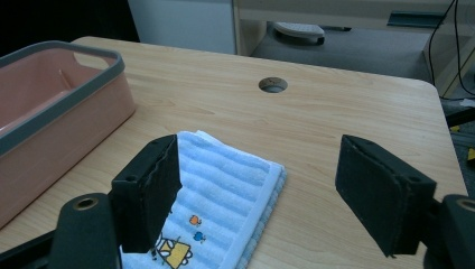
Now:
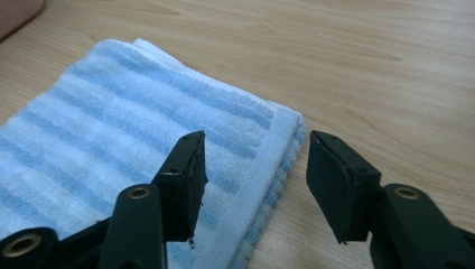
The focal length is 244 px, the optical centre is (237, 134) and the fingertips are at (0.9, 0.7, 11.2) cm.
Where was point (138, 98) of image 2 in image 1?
[203, 160]
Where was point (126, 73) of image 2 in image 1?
[195, 148]
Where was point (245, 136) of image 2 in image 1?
[257, 176]
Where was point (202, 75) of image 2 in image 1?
[233, 148]
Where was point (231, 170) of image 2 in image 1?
[252, 192]
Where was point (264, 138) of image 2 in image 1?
[266, 177]
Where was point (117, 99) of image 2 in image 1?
[192, 161]
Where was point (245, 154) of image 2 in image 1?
[258, 184]
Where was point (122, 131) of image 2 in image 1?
[198, 176]
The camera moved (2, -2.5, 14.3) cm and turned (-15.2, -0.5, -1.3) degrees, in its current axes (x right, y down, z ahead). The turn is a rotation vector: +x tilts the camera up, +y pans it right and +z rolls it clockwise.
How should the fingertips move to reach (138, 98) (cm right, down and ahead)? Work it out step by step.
In image 1: (203, 160)
Lens distortion: small
Without the rotation = (203, 160) rotated by (15.2, 0.5, 1.3) degrees = (205, 94)
Disparity in x = 205 − 138 = 67 px
Pixels from centre = 205 − 237 = -32 px
Depth = (focal length × move right − pixels from centre × move ahead) ÷ disparity = (244 × 2 − (-32) × 14.3) ÷ 67 = (488 − (-457.6)) ÷ 67 = 945.6 ÷ 67 = 14.1 cm
Right of the camera = (x − centre x) × depth ÷ focal length = (138 − 237) × 14.1 ÷ 244 = -5.7 cm
Down from the camera = (y − centre y) × depth ÷ focal length = (98 − 134) × 14.1 ÷ 244 = -2.1 cm
From the fingertips = (right, down, depth) − fingertips = (-5.7, -2.1, 14.1) − (0.9, 0.7, 11.2) = (-6.6, -2.8, 2.9) cm
Would the fingertips close on that exact spot? no
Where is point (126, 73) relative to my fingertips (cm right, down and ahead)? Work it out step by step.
In image 1: (195, 148)
Lens distortion: small
Without the rotation = (195, 148) rotated by (15.2, 0.5, 1.3) degrees = (197, 82)
Disparity in x = 197 − 126 = 71 px
Pixels from centre = 197 − 237 = -40 px
Depth = (focal length × move right − pixels from centre × move ahead) ÷ disparity = (244 × 2 − (-40) × 14.3) ÷ 71 = (488 − (-572)) ÷ 71 = 1060 ÷ 71 = 14.9 cm
Right of the camera = (x − centre x) × depth ÷ focal length = (126 − 237) × 14.9 ÷ 244 = -6.8 cm
Down from the camera = (y − centre y) × depth ÷ focal length = (73 − 134) × 14.9 ÷ 244 = -3.7 cm
From the fingertips = (right, down, depth) − fingertips = (-6.8, -3.7, 14.9) − (0.9, 0.7, 11.2) = (-7.7, -4.4, 3.7) cm
Would the fingertips close on that exact spot? no
